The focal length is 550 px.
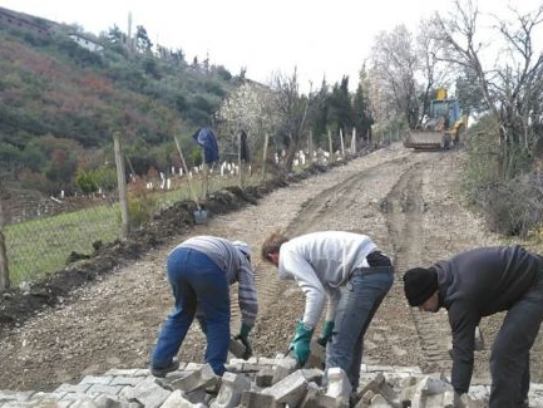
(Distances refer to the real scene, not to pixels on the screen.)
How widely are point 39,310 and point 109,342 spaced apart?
1.24 m

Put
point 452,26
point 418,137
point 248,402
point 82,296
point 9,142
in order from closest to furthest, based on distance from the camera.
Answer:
point 248,402
point 82,296
point 452,26
point 418,137
point 9,142

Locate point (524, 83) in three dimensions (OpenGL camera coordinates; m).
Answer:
(5.78, 2.75, -12.08)

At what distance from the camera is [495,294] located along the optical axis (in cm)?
307

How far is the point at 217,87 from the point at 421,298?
2510 inches

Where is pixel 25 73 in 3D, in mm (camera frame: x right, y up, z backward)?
(-19539, 10425, -45586)

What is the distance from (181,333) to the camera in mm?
4121

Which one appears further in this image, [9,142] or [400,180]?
[9,142]

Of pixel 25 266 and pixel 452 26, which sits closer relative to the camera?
pixel 25 266

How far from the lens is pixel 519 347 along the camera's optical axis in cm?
313

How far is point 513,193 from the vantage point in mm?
9731

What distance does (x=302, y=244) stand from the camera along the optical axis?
3607mm

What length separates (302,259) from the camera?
354cm

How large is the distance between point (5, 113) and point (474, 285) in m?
38.2

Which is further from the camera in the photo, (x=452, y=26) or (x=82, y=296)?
(x=452, y=26)

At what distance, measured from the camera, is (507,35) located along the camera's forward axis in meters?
12.2

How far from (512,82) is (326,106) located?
22.0 meters

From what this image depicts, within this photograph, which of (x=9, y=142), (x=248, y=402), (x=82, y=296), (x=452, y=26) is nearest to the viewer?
(x=248, y=402)

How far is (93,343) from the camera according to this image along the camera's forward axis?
17.8 feet

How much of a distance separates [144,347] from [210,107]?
50.0 metres

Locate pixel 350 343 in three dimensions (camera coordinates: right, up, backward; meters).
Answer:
(0.52, -0.92, -3.57)

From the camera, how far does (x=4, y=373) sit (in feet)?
16.0

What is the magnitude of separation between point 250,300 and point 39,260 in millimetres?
5214
